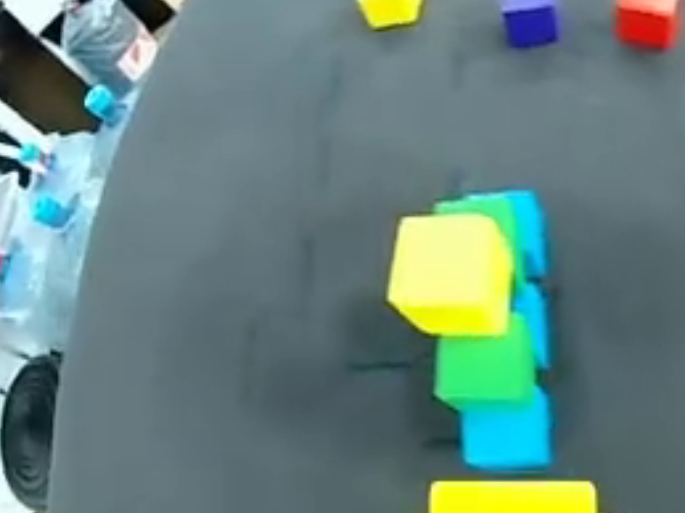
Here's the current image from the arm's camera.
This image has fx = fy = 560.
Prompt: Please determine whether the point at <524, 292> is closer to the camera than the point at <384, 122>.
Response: yes

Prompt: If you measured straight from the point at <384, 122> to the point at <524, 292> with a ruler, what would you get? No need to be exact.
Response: 0.16 meters

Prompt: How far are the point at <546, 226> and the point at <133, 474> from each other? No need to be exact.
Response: 0.28 meters

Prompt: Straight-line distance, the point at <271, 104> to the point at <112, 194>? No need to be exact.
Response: 0.16 meters

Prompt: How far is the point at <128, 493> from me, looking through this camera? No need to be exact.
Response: 0.31 meters

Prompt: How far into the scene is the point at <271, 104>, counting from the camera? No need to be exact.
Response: 0.38 meters

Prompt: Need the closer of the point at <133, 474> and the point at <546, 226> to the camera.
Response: the point at <546, 226>

